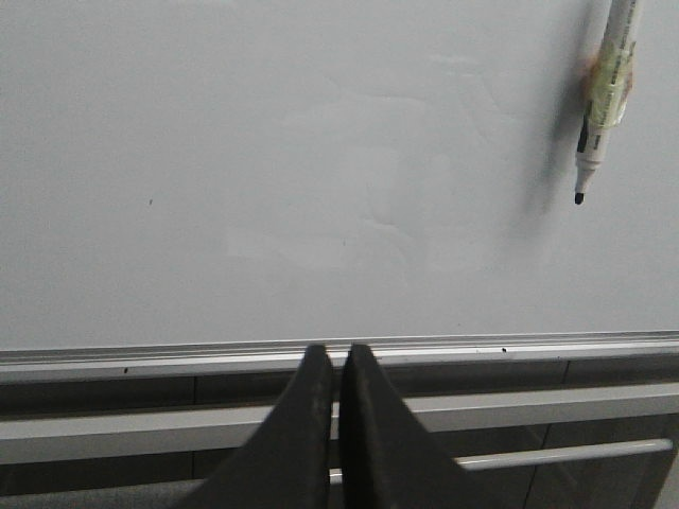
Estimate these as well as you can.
Q1. which is nearer, the spot at pixel column 429, row 350 or the spot at pixel column 378, row 133
Answer in JSON.
A1. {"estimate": "spot at pixel column 378, row 133"}

Q2. For this image, determine the depth of the spot at pixel column 196, row 147. I need it in cm. Answer in JSON.
A2. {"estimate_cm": 26.0}

Q3. Find the depth of the spot at pixel column 555, row 187. I need it in cm. Answer in JSON.
A3. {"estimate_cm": 31.4}

Q4. Which of the spot at pixel column 558, row 460 and the spot at pixel column 20, row 420 is at the front, depth-wise? Answer in JSON.
A4. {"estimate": "spot at pixel column 20, row 420"}

Q5. How far into the scene is the spot at pixel column 79, row 389, counting from the camera (cm)? Answer in JSON.
A5. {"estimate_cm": 30.2}

Q6. How distant is the spot at pixel column 429, row 350 from the spot at pixel column 20, row 420 (cm)? Answer in JSON.
A6. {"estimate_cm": 24.6}

